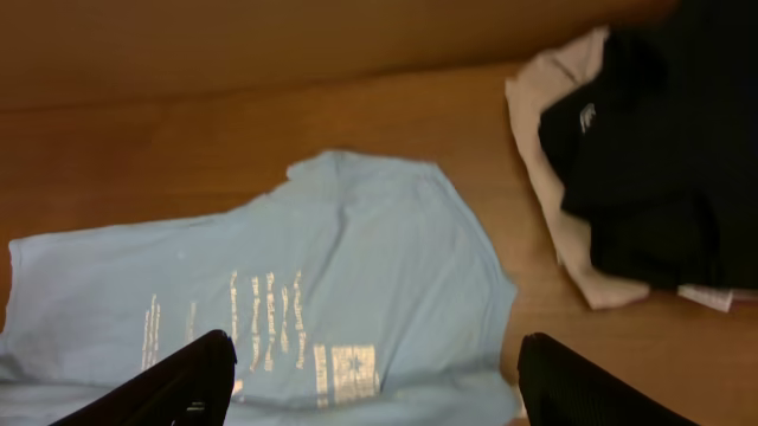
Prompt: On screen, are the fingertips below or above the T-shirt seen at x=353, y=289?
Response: Below.

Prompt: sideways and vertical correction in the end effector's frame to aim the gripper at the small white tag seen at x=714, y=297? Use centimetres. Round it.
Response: Right: 26 cm; down: 11 cm.

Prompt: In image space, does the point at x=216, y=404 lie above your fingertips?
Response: No.

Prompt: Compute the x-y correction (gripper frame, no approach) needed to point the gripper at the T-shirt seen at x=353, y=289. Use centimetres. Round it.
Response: Left: 3 cm; down: 19 cm.

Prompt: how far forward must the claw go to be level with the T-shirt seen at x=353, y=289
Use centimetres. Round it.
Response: 29 cm.

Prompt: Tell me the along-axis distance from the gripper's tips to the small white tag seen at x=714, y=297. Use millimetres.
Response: 173 mm.

